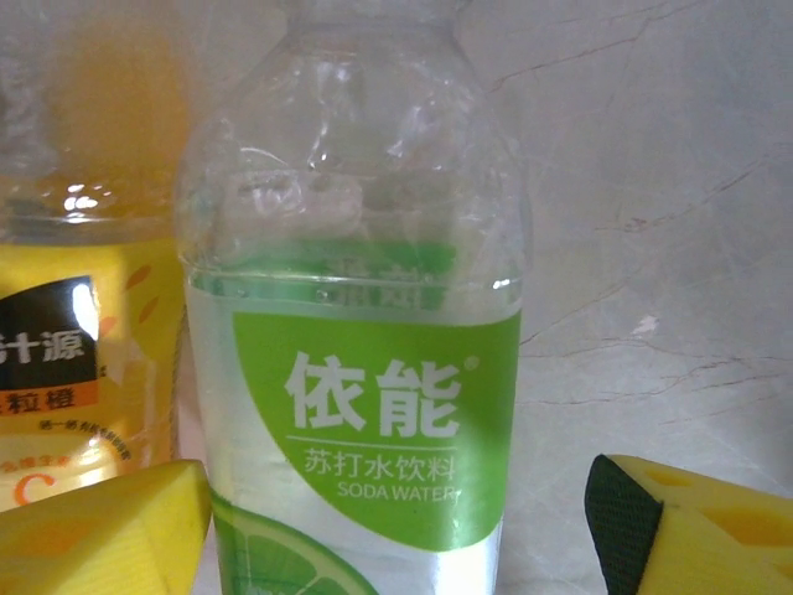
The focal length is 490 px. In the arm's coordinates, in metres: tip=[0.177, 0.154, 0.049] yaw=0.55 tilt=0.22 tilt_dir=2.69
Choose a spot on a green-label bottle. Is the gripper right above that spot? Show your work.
Green-label bottle: at (372, 409)
Spot straight below the gripper: (398, 482)
Gap right in the picture ≈ -0.002 m
Gap up in the picture ≈ 0.022 m
Picture right, in the arm's axes = (cos(yaw), sin(yaw)) = (cos(0.55), sin(0.55)) = (0.853, 0.523)
Picture up, in the arm's axes = (-sin(yaw), cos(yaw)) = (-0.523, 0.853)
Move = gap right × picture right + gap up × picture up = -0.002 × (0.853, 0.523) + 0.022 × (-0.523, 0.853) = (-0.013, 0.018) m
Goal = tip + move = (0.177, 0.154) + (-0.013, 0.018) = (0.164, 0.172) m
Distance to move = √((-0.013)² + 0.018²) = 0.022 m
Lined up (within 0.02 m)? 0.022 ≥ 0.02, so no
